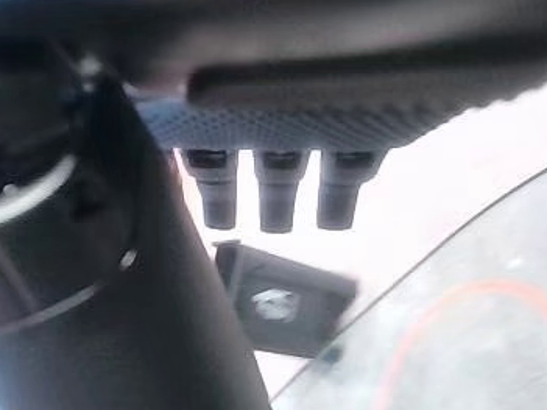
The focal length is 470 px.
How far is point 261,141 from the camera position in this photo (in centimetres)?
7.9

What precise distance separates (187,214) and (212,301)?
0.048 ft

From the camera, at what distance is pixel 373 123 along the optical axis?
2.82 inches

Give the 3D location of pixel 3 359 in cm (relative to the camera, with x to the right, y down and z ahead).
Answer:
(-3.6, 2.0, 5.8)

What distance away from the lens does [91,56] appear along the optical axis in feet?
0.177

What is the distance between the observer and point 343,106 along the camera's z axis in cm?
6.5

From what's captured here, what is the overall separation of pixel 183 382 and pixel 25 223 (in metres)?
0.033

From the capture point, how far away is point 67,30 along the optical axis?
0.051m

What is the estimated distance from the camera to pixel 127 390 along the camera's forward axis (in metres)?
0.064

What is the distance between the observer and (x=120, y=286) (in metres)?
0.061

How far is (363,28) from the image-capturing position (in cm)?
5.2

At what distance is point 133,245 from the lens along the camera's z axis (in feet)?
0.201

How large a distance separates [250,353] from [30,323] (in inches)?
1.59

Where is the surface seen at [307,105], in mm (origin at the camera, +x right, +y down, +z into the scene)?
(4, -13, 65)

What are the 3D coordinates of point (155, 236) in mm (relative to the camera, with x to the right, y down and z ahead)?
(-16, 4, 64)

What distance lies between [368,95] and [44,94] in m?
0.038

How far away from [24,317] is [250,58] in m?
0.042
